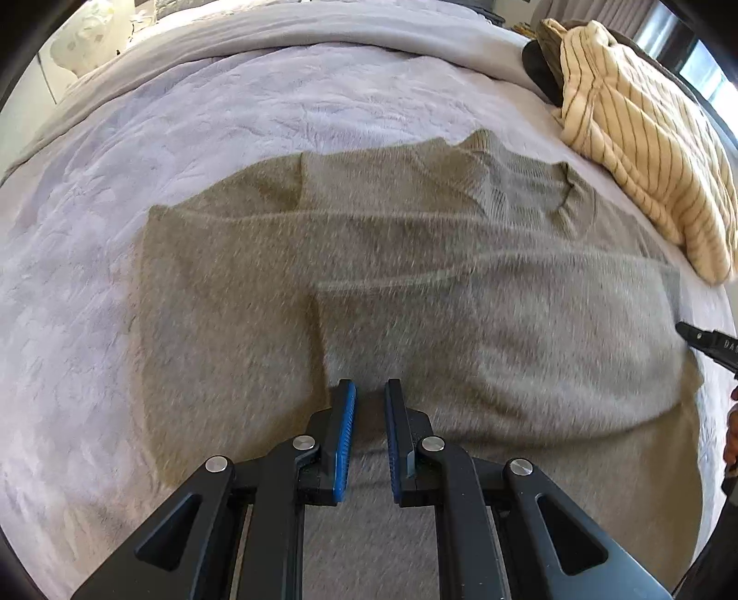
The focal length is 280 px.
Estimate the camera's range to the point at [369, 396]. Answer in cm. 11.7 centimetres
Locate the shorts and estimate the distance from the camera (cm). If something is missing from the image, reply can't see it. can't see it
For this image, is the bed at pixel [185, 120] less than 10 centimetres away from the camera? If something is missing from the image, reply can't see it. Nope
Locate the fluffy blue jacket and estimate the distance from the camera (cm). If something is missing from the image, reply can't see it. can't see it
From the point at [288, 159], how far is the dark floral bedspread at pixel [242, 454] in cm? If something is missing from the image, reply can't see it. can't see it
